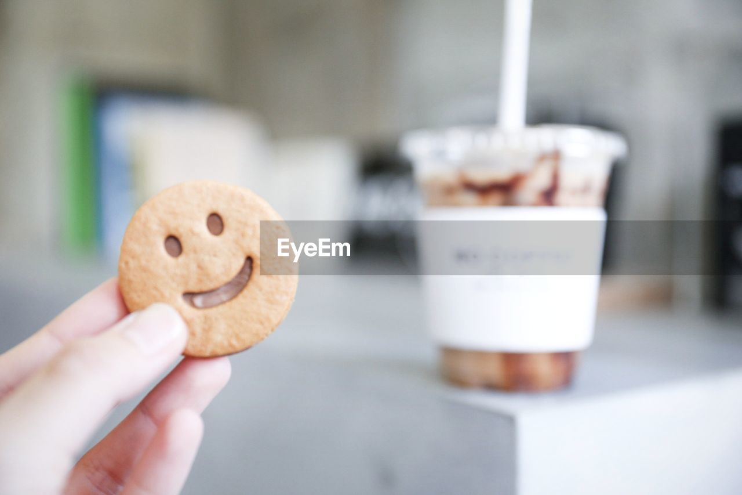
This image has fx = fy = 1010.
> Could you work out the distance between the iced coffee drink at (516, 304) and the clear plastic lid at (512, 142)? In mm, please.
roughly 61 millimetres
> How far is the iced coffee drink from where the picture was taken? In mm, please.
The camera is 379 millimetres from the iced coffee drink.
> How long is the clear plastic lid at its longest point? In mm, please.
That's around 86 millimetres.
